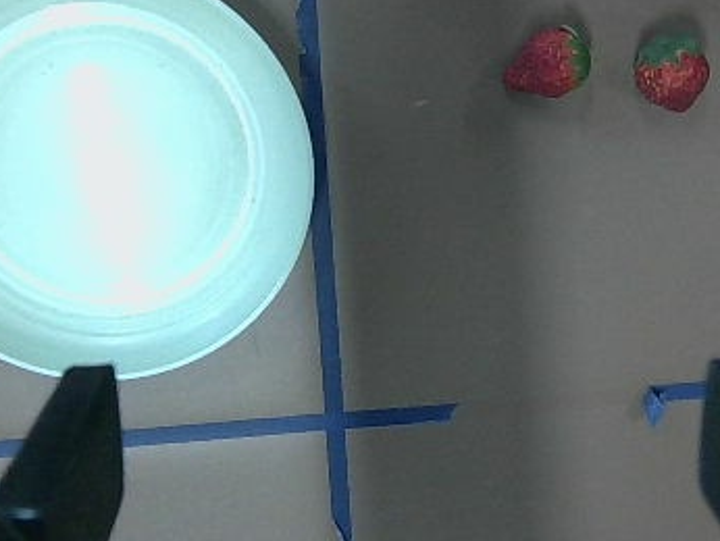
(1) A card covers exactly one half of the image, left or right. Which half must it be if the strawberry near (552,65) is showing?
Solution: left
(2) Which side of the image, right or left, is nearer to the plate near (88,152)?
Solution: left
